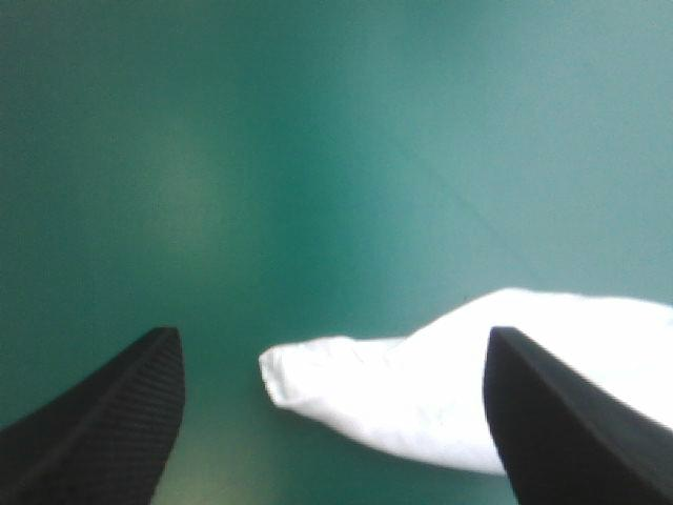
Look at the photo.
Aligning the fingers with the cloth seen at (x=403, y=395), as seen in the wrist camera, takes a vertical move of 84 mm down.
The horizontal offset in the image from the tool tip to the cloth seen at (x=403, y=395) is 32 mm right.
